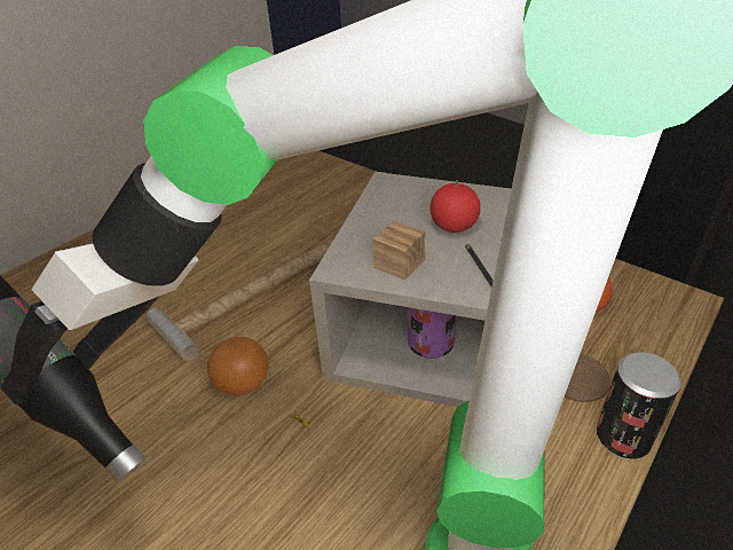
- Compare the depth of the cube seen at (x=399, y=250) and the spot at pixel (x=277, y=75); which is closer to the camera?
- The spot at pixel (x=277, y=75) is nearer.
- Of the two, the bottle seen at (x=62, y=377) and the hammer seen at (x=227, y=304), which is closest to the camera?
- The bottle is closer to the camera.
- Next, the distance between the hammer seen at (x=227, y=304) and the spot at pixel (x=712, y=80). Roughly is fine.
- ~30 inches
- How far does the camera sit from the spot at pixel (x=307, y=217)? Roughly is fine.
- Roughly 43 inches.
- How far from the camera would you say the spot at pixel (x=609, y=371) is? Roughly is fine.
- 30 inches, roughly.
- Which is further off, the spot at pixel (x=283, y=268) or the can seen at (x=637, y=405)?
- The spot at pixel (x=283, y=268) lies farther out.
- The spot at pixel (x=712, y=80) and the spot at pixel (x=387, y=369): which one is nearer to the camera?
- It looks like the spot at pixel (x=712, y=80) is nearer.
